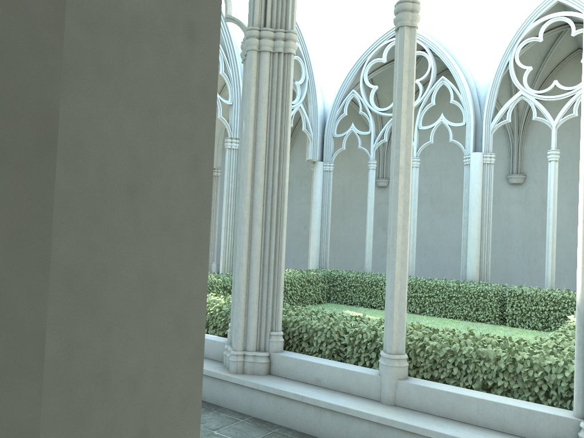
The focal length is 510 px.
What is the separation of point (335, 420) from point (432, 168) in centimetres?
1424

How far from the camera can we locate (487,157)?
40.5 ft

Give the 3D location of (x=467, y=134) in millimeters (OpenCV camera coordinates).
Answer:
(4409, -2129, 12715)

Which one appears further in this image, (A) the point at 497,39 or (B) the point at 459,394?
(A) the point at 497,39

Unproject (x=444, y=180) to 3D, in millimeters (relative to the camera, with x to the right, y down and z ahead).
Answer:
(5220, -1317, 17307)

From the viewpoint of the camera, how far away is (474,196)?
1227 cm

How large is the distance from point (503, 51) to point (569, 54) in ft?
14.6

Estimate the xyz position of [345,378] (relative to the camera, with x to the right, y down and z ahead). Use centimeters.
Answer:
(51, 152, 484)

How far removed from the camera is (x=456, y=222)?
16982 mm

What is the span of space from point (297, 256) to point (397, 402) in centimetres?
1620

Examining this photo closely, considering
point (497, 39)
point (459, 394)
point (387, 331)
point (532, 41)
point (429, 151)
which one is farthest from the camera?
point (429, 151)

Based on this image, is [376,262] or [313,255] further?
[376,262]

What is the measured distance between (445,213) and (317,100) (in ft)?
20.1

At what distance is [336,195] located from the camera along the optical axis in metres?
19.8

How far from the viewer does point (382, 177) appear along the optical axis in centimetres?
1850

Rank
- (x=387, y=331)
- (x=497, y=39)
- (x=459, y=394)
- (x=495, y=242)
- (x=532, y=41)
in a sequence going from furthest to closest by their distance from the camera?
(x=495, y=242) > (x=497, y=39) > (x=532, y=41) > (x=387, y=331) > (x=459, y=394)

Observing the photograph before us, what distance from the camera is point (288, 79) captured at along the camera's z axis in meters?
5.51

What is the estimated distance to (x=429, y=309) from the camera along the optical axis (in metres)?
12.1

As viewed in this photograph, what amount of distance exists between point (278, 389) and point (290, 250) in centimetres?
1608

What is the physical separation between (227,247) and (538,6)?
30.3 feet

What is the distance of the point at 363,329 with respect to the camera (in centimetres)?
525

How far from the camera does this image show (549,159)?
11634 millimetres

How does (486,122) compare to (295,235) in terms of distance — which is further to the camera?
(295,235)
